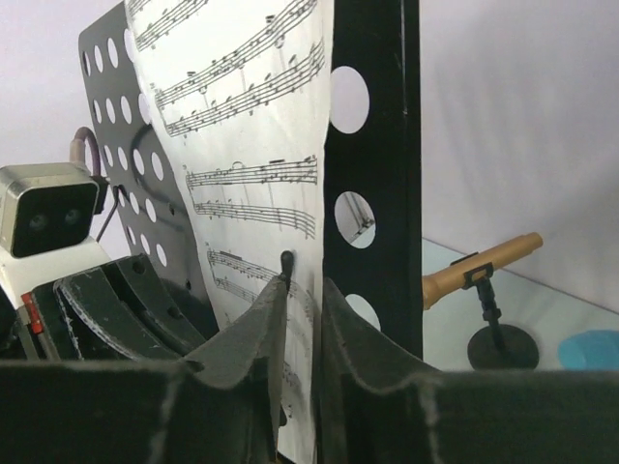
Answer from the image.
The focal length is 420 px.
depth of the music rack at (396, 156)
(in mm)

Its depth is about 136 mm.

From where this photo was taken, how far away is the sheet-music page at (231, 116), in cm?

The sheet-music page at (231, 116) sits about 20.1 cm away.

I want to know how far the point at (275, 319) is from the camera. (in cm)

The point at (275, 319) sits about 10.2 cm away.

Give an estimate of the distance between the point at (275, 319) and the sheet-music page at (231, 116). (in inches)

5.1 in or so.

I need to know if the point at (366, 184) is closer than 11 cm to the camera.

No.

